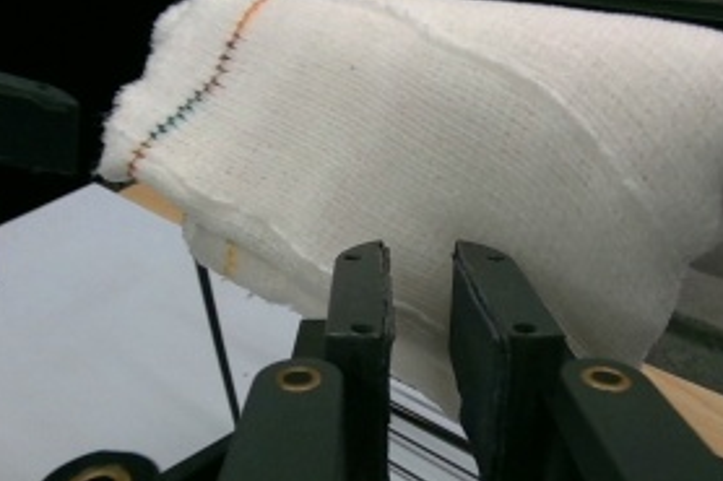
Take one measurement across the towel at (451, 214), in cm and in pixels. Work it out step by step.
Real size ≈ 9.3 cm
Endpoints: (431, 394), (477, 1)
Size in pixels = √((477 − 431)² + (394 − 1)²) = 396 px
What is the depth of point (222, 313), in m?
0.455
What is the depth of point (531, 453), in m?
0.078
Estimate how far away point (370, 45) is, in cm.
13.7
